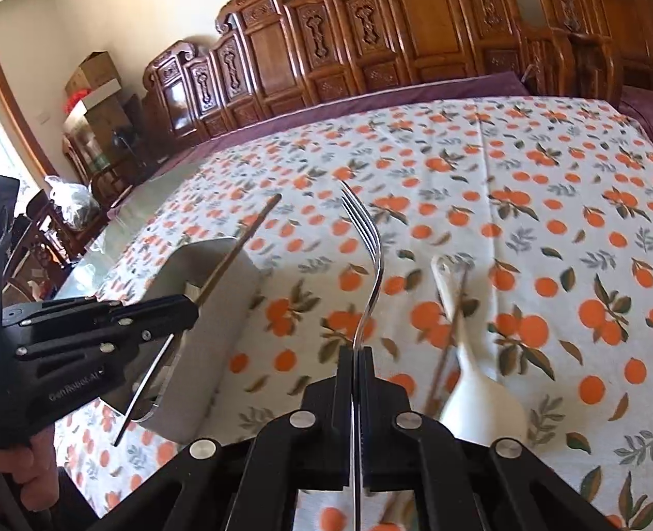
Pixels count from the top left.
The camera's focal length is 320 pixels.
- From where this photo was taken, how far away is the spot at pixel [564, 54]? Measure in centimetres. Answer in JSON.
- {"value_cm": 41.2}
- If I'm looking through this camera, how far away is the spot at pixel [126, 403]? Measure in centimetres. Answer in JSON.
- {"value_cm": 27.2}
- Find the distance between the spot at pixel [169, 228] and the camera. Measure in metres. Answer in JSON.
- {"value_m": 0.580}
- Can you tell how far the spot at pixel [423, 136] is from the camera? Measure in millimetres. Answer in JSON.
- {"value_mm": 462}
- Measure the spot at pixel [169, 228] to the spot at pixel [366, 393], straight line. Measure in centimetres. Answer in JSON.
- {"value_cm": 60.0}
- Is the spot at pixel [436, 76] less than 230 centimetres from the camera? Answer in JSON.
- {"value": true}
